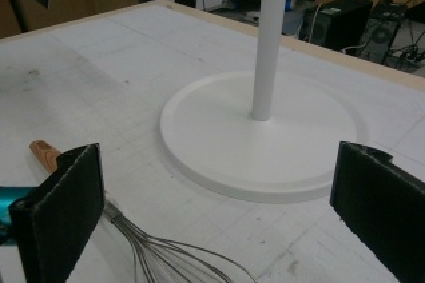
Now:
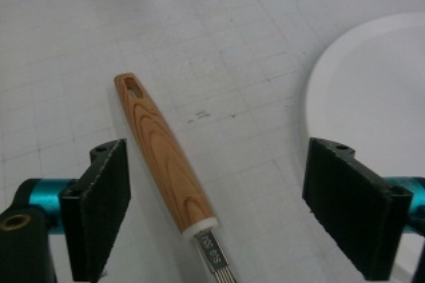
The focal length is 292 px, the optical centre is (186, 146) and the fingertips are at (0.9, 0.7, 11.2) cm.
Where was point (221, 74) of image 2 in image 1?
[107, 129]
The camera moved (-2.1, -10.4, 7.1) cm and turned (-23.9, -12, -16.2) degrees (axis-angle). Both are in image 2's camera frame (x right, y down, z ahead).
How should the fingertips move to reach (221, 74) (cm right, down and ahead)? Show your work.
Same point in image 1: (107, 129)
Lens distortion: small
With the camera's turn undone = (107, 129) rotated by (23.9, 12, 16.2) degrees = (191, -16)
Parallax in y = -16 − 74 = -90 px
Pixels from centre = -16 − 146 = -162 px
Depth = (focal length × move down − pixels from centre × move ahead) ÷ parallax = (292 × (-10.4) − (-162) × 7.1) ÷ (-90) = (-3036.8 − (-1150.2)) ÷ (-90) = -1886.6 ÷ (-90) = 21.0 cm
Right of the camera = (x − centre x) × depth ÷ focal length = (221 − 186) × 21.0 ÷ 292 = 2.5 cm
Down from the camera = (y − centre y) × depth ÷ focal length = (74 − 146) × 21.0 ÷ 292 = -5.2 cm
Offset = (right, down, depth) − fingertips = (2.5, -5.2, 21.0) − (0.9, 0.7, 11.2) = (1.6, -5.9, 9.8) cm
Between the fingers? no
